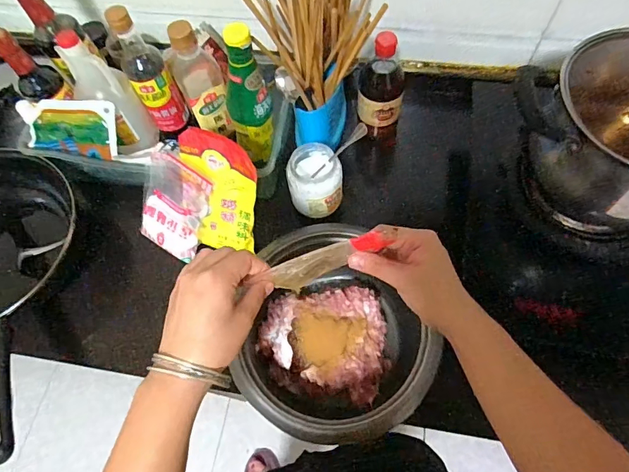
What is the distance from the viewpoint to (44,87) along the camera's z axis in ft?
2.094

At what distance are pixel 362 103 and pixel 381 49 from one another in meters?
0.097

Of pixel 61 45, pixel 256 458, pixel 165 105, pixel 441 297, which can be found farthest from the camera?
pixel 256 458

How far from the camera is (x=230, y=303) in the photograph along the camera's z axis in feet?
1.061

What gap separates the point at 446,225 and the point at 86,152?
620mm

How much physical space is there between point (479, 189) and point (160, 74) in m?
0.541

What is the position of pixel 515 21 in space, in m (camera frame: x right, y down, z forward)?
(0.333, -0.356, 0.688)

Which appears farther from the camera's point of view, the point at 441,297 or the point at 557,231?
the point at 557,231

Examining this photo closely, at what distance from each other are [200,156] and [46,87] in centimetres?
27.5

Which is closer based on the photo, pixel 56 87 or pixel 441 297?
pixel 441 297

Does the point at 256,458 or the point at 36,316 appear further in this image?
the point at 256,458

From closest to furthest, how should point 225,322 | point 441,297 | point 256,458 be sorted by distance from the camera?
point 225,322 → point 441,297 → point 256,458

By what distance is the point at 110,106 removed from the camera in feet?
2.095

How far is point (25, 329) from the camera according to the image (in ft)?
1.932

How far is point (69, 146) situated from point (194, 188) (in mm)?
233

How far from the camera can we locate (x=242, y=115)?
61.2cm

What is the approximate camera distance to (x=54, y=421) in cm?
137.9

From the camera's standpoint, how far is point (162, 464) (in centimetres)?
28.5

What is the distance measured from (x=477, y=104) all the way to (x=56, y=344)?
0.749 metres

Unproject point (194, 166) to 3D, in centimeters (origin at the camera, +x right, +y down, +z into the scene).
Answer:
(-17.3, -10.1, 60.5)

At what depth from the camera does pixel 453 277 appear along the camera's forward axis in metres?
0.376

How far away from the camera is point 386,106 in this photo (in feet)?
2.209

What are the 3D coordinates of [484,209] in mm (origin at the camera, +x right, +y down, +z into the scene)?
(278, -44, 678)
